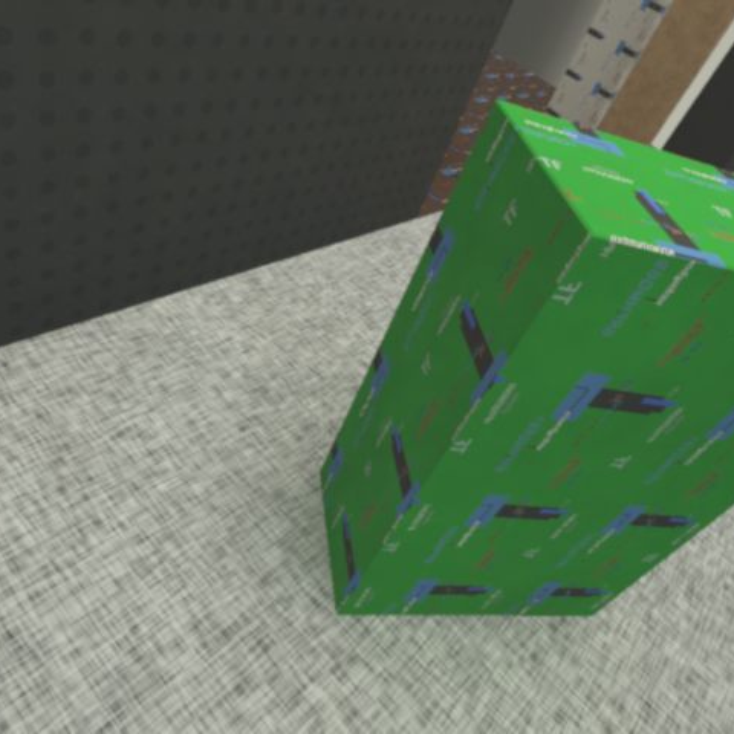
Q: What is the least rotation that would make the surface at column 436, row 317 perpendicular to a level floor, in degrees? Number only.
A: 0
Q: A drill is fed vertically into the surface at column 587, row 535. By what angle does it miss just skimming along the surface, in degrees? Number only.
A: 0
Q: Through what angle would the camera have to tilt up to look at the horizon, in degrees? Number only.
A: 40
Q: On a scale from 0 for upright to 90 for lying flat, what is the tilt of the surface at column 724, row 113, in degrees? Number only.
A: 0
